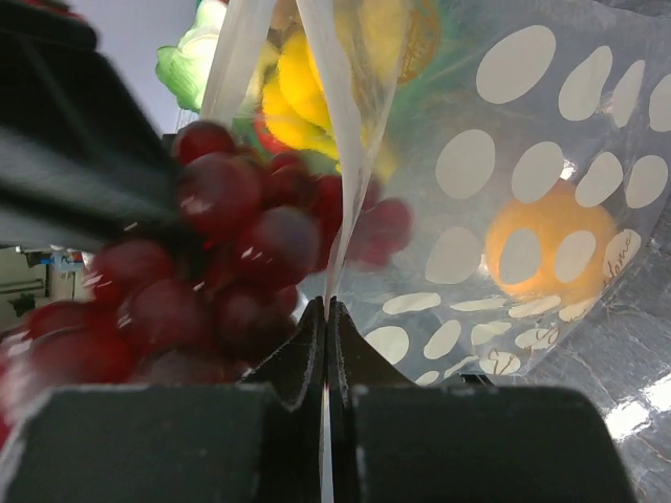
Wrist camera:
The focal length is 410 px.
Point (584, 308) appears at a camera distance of 28 cm.
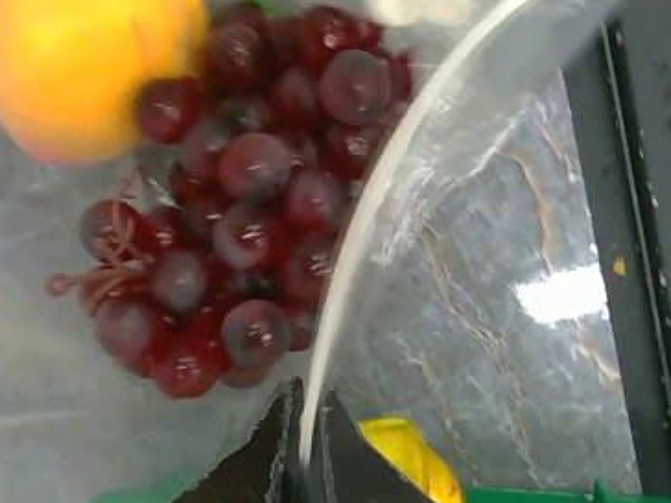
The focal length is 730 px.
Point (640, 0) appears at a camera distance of 26 cm.
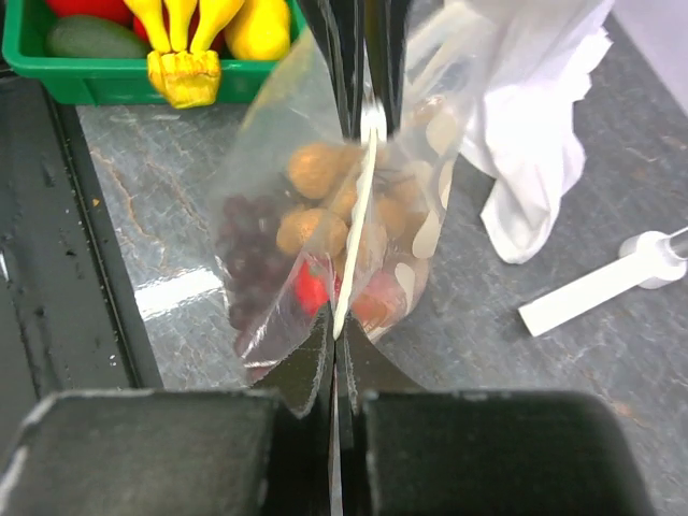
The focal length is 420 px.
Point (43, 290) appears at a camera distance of 33 cm.
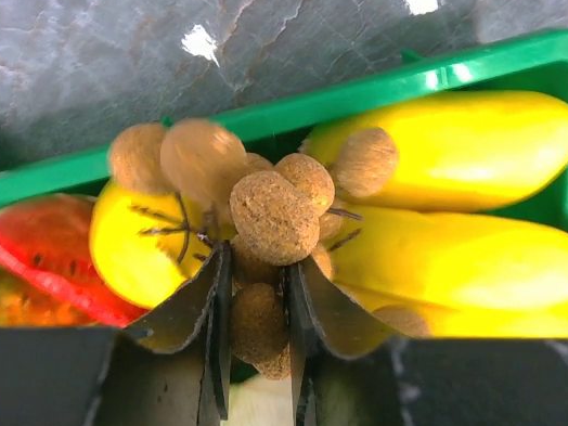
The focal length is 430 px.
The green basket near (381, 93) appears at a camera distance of 17 cm.
